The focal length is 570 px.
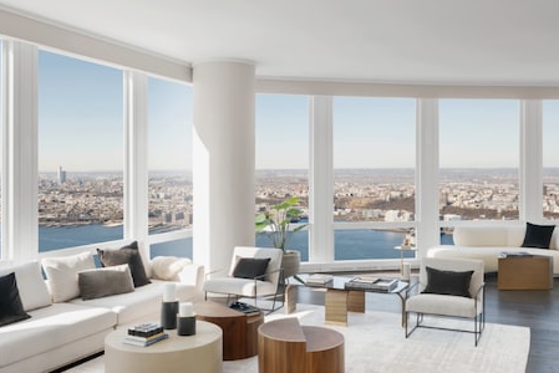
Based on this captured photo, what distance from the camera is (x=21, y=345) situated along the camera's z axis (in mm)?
4439

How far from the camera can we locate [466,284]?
589 cm

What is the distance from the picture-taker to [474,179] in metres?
10.1

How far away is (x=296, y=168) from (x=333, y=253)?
1582mm

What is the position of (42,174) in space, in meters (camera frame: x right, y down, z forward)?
(-2.58, -0.13, 6.33)

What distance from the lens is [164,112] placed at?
8.13m

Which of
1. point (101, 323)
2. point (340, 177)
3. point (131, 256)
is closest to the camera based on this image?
point (101, 323)

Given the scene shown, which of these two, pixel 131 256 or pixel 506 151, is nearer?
pixel 131 256

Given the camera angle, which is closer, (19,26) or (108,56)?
(19,26)

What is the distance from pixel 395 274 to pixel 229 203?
3.26 metres

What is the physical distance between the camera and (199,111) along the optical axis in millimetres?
8038

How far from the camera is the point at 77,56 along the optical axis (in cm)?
648

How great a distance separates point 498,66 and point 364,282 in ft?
13.4

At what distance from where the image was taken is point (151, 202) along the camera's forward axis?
7.92 metres

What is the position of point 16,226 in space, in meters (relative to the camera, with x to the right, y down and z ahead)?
(-2.68, 0.42, 5.92)

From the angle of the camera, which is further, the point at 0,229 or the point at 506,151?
the point at 506,151

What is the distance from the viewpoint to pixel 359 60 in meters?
7.92

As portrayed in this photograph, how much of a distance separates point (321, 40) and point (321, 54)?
2.45ft

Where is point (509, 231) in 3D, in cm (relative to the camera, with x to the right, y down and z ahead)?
(391, 77, 947)

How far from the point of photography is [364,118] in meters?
9.90

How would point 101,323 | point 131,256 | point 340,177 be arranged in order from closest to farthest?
point 101,323 → point 131,256 → point 340,177

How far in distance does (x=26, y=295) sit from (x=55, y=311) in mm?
292

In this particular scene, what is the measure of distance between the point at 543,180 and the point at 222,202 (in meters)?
5.98
